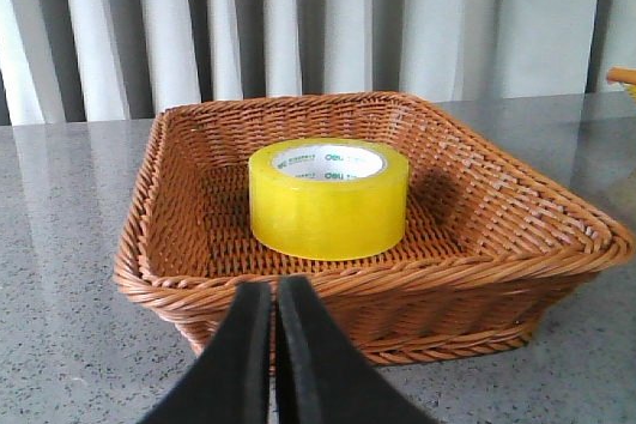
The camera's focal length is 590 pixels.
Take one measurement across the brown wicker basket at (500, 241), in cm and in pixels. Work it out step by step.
Actual size ≈ 24.9 cm
Edge pixels: (130, 209), (633, 245)
Size in the image = √((633 − 130)² + (245 − 209)²) = 504 px
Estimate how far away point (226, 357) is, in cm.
8.4
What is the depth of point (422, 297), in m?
0.256
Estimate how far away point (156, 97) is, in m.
0.787
